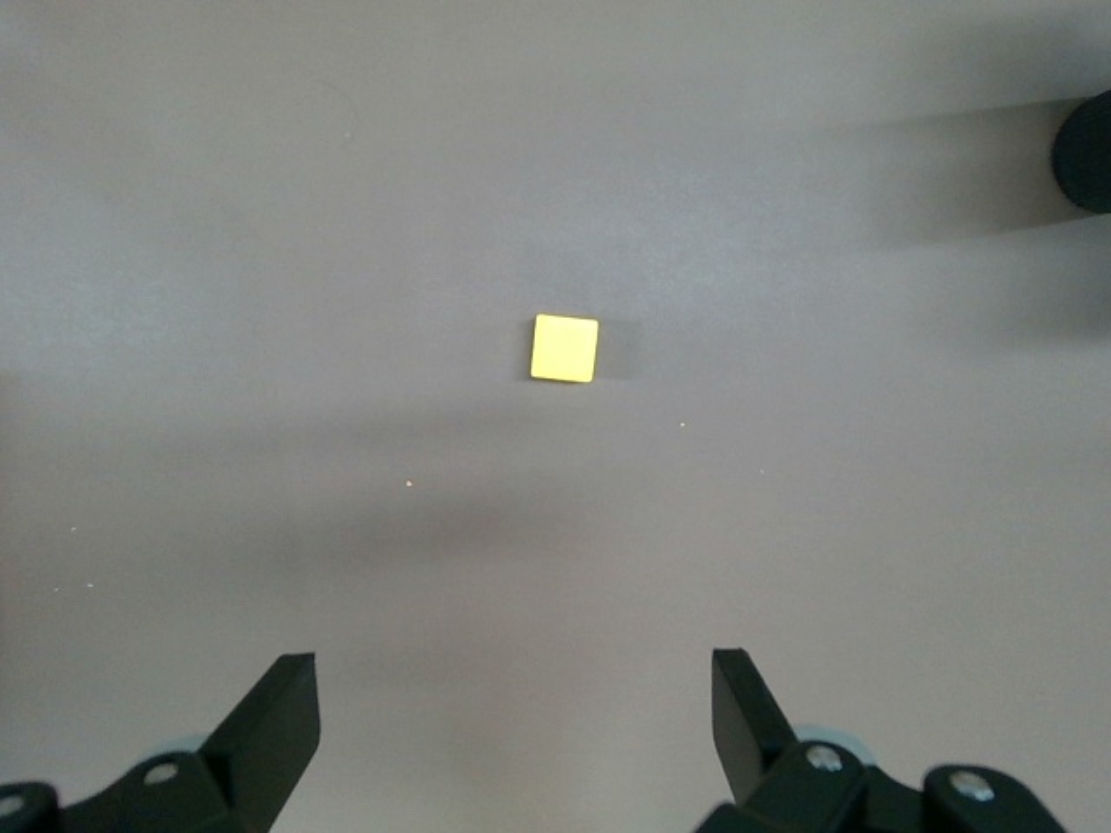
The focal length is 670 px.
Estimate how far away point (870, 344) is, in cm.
57.3
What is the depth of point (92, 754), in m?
0.64
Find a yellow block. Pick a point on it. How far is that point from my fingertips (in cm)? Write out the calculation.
Where the fingertips would meet: at (515, 663), depth ≈ 16.4 cm
Yellow block: at (565, 346), depth ≈ 53.4 cm
Ahead = object depth − fingertip depth = 53.4 − 16.4 = 37.0 cm
Right of the fingertips ≈ 1.5 cm
Down from the fingertips ≈ -11.8 cm
Distance = √(ahead² + right² + down²) = √(37.0² + 1.5² + (-11.8)²) = 38.9 cm
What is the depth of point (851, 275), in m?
0.57
